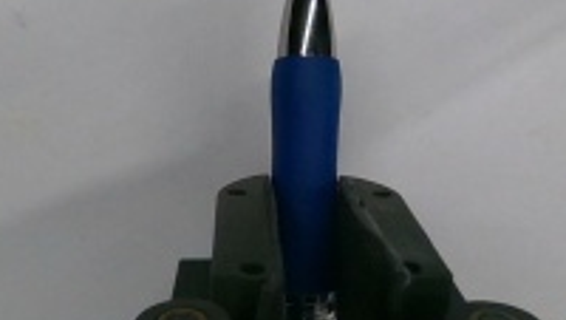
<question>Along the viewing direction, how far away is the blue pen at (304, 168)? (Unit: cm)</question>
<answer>9.4 centimetres</answer>
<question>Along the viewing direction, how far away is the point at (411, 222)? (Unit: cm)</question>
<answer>8.7 centimetres</answer>
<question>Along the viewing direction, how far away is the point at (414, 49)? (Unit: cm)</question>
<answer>13.6 centimetres</answer>
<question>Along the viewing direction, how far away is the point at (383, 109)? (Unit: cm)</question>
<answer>13.3 centimetres</answer>
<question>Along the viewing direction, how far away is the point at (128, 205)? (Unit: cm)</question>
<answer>12.1 centimetres</answer>
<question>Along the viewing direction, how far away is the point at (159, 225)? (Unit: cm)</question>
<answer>12.2 centimetres</answer>
